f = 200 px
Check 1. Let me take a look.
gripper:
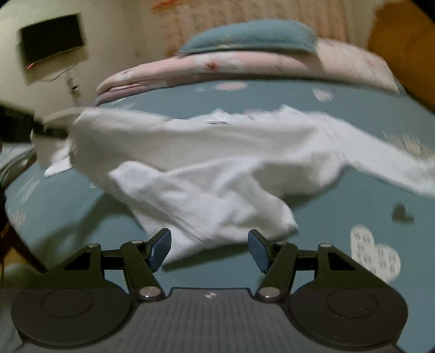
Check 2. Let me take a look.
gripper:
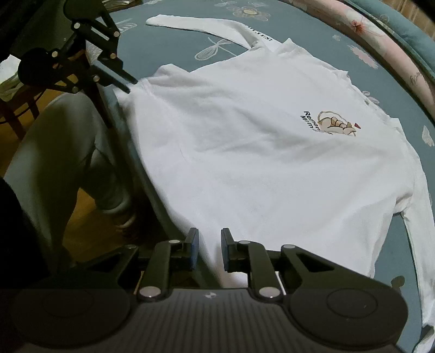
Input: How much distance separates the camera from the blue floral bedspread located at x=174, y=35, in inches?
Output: 15.7 inches
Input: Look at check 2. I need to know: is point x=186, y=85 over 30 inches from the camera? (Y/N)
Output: N
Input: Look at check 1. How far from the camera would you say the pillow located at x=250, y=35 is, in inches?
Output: 28.0 inches
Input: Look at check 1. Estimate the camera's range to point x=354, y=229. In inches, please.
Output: 7.6 inches
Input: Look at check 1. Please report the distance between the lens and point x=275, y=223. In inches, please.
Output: 7.9 inches
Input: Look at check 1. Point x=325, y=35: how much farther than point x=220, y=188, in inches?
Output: 49.8 inches
